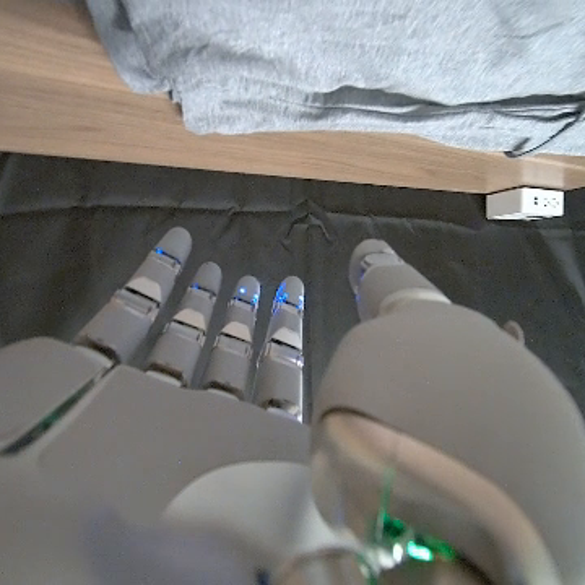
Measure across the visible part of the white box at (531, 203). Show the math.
Actual size ≈ 15.9 cm
Edge pixels: (485, 203), (563, 203)
Size in the image = 563 − 485 = 78 px
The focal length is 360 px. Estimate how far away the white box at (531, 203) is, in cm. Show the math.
Depth = focal length × actual size / size in the image = 360 × 15.9 / 78 = 73.4 cm
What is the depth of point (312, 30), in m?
0.187
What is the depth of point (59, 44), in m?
0.221
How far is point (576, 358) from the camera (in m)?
0.847
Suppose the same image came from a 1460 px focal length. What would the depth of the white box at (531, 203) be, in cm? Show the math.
Depth = focal length × actual size / size in the image = 1460 × 15.9 / 78 = 297.6 cm
